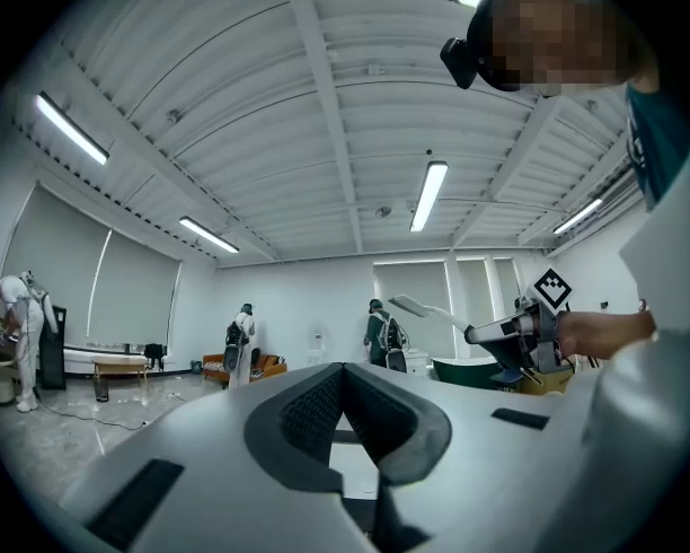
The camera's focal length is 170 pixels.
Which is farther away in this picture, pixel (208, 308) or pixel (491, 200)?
Pixel (208, 308).
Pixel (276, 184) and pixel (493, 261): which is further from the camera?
Pixel (493, 261).
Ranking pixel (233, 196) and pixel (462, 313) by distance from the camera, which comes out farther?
Pixel (462, 313).
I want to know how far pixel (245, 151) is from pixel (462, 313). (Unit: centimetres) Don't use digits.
Four hundred fifty-three centimetres.
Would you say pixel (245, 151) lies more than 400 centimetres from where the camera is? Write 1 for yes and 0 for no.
0
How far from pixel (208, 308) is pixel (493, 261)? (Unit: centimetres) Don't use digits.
Seven hundred fifty-three centimetres.
